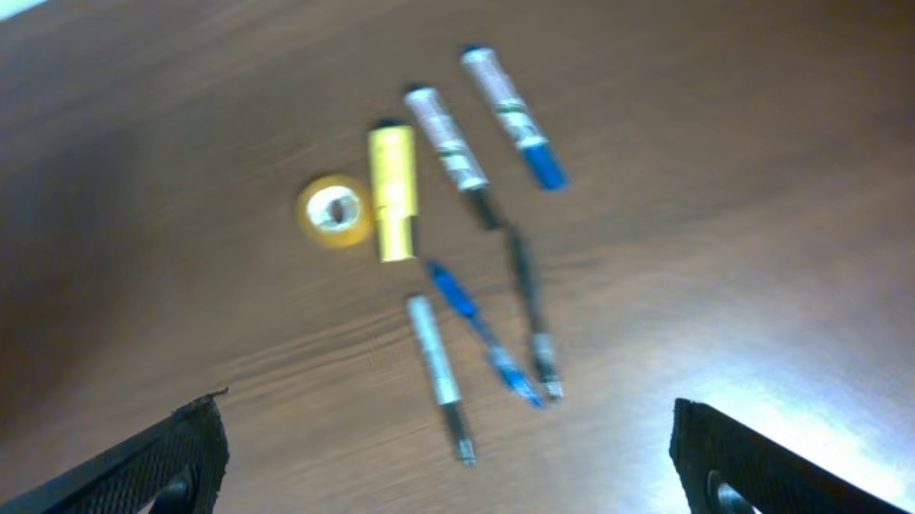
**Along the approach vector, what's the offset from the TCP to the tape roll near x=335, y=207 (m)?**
0.297 meters

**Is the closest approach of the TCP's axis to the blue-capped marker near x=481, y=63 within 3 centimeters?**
no

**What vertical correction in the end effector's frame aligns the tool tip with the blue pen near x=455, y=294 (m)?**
0.109 meters down

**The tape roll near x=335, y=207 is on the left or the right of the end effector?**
left

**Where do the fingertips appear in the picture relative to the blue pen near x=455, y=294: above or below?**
below

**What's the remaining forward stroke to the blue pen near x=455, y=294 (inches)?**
9.8 inches

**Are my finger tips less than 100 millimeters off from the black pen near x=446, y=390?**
no

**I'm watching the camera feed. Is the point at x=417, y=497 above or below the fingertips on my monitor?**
below

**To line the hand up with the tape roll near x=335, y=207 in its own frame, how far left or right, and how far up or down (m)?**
0.101 meters left; 0.053 meters down

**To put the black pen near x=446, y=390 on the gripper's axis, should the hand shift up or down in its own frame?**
down

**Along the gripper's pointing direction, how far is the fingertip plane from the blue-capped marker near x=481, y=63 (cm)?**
34.3 centimeters

